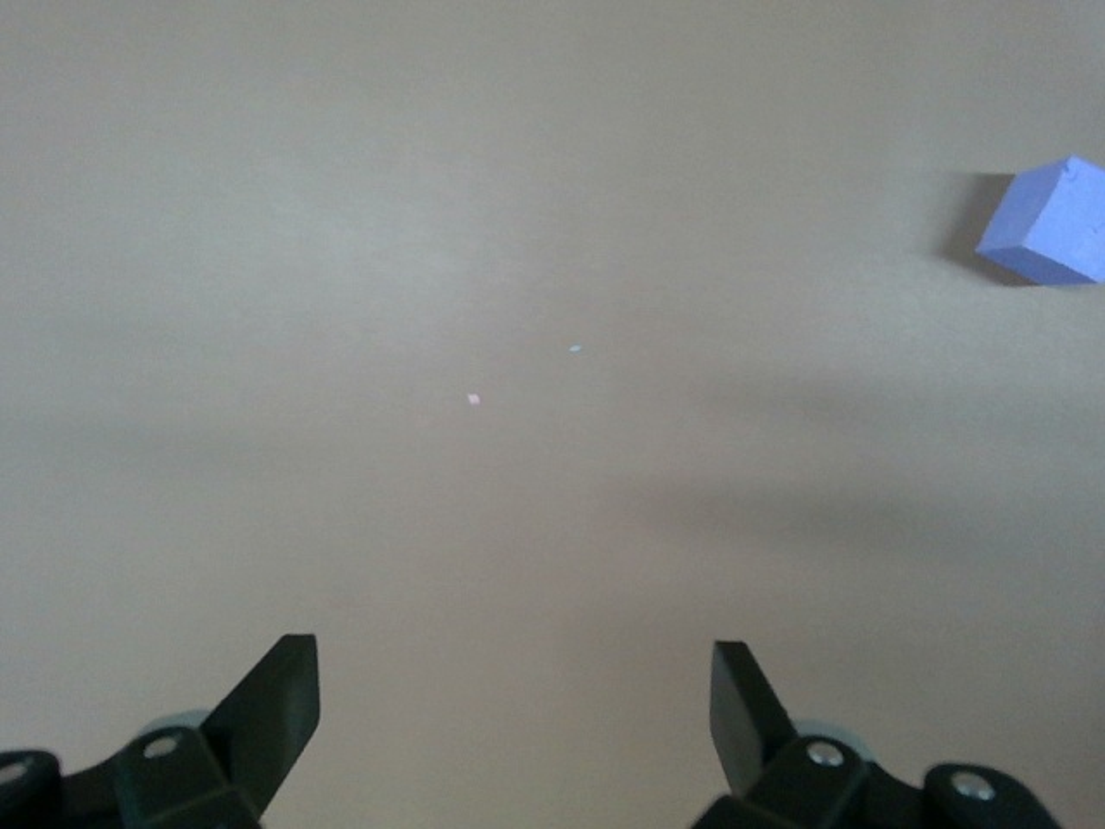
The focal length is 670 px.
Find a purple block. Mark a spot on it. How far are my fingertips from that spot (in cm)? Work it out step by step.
Where the fingertips would meet: pixel (515, 675), depth ≈ 16.4 cm
Purple block: pixel (1045, 232), depth ≈ 43.7 cm
Forward = object depth - fingertip depth = 43.7 - 16.4 = 27.3 cm
Right of the fingertips ≈ 33.2 cm
Down from the fingertips ≈ -18.7 cm
Distance = sqrt(forward^2 + right^2 + down^2) = sqrt(27.3^2 + 33.2^2 + (-18.7)^2) = 46.9 cm
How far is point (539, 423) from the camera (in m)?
0.536
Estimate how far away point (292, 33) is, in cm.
50.1
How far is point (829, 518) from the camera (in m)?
0.535
